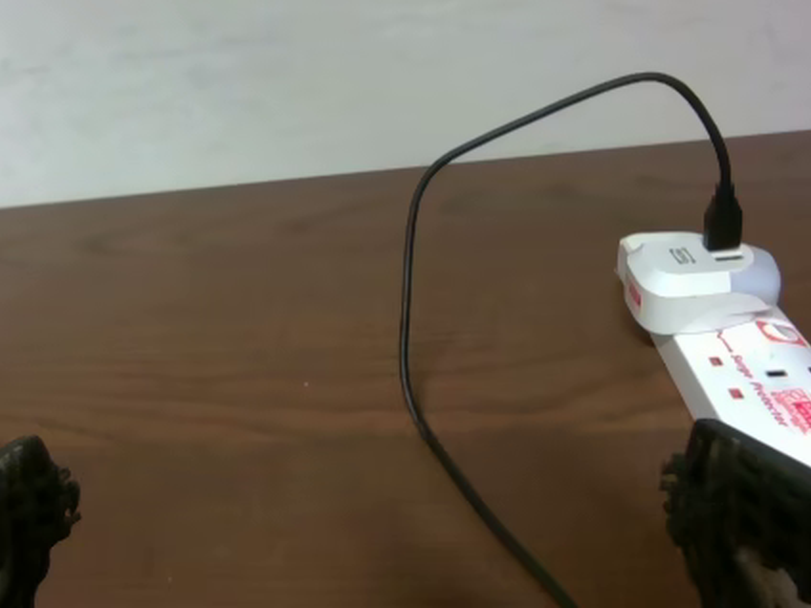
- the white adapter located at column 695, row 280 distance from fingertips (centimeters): 27.5
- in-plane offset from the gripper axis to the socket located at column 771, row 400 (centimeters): right 18.5, down 9.9
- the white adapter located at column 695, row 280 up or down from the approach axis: down
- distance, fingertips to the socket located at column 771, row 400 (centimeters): 26.0
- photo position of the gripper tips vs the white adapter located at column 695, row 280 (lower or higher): lower
